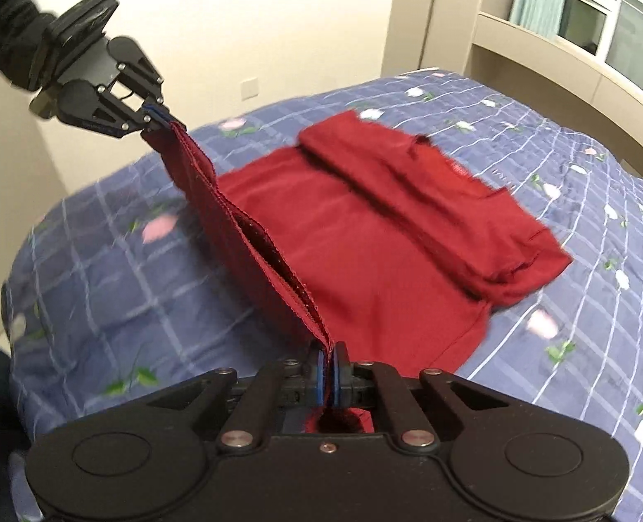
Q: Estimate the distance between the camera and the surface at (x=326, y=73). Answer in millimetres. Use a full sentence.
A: By my estimate, the surface at (x=326, y=73) is 1457 millimetres from the camera.
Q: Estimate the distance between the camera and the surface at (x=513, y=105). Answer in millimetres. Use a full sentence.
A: By my estimate, the surface at (x=513, y=105) is 816 millimetres from the camera.
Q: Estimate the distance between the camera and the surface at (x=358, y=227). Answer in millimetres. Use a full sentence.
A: By my estimate, the surface at (x=358, y=227) is 348 millimetres from the camera.
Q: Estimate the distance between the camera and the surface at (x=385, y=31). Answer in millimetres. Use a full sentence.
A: By my estimate, the surface at (x=385, y=31) is 1472 millimetres from the camera.
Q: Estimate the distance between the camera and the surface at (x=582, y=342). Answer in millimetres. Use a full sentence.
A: By my estimate, the surface at (x=582, y=342) is 265 millimetres from the camera.
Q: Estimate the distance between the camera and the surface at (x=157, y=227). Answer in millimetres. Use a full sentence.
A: By my estimate, the surface at (x=157, y=227) is 349 millimetres from the camera.
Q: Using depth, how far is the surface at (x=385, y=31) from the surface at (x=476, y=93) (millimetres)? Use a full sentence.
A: The surface at (x=385, y=31) and the surface at (x=476, y=93) are 1078 millimetres apart.
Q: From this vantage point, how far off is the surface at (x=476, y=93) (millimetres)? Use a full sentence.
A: The surface at (x=476, y=93) is at a depth of 815 millimetres.
